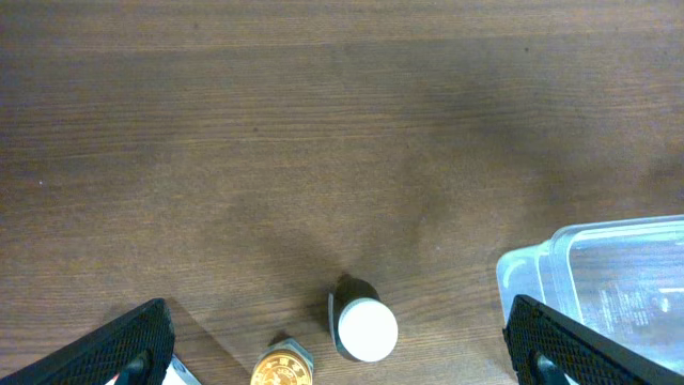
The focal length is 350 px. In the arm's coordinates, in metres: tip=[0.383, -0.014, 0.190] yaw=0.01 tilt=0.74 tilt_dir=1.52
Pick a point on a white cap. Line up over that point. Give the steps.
White cap: at (367, 326)
Spot straight below the gripper: (326, 301)
Gap right in the picture ≈ 0.019 m
Gap up in the picture ≈ -0.010 m
Picture right, in the arm's axes = (cos(yaw), sin(yaw)) = (cos(0.01), sin(0.01)) = (1.000, 0.010)
Picture up, in the arm's axes = (-sin(yaw), cos(yaw)) = (-0.010, 1.000)
Move = gap right · picture right + gap up · picture up = 0.019 · (1.000, 0.010) + (-0.010) · (-0.010, 1.000) = (0.019, -0.010) m
Goal = tip + move = (0.383, -0.014) + (0.019, -0.010) = (0.402, -0.024) m
Distance to move = √(0.019² + (-0.010)²) = 0.021 m
Lined up before moving (within 0.02 m)? 0.021 ≥ 0.02, so no
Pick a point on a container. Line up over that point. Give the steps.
Container: at (604, 272)
Spot straight below the gripper: (326, 301)
Gap right in the picture ≈ 0.250 m
Gap up in the picture ≈ 0.026 m
Picture right, in the arm's axes = (cos(yaw), sin(yaw)) = (cos(0.01), sin(0.01)) = (1.000, 0.010)
Picture up, in the arm's axes = (-sin(yaw), cos(yaw)) = (-0.010, 1.000)
Move = gap right · picture right + gap up · picture up = 0.250 · (1.000, 0.010) + 0.026 · (-0.010, 1.000) = (0.250, 0.028) m
Goal = tip + move = (0.383, -0.014) + (0.250, 0.028) = (0.633, 0.014) m
Distance to move = √(0.250² + 0.028²) = 0.252 m
Lined up before moving (within 0.02 m)? 0.252 ≥ 0.02, so no
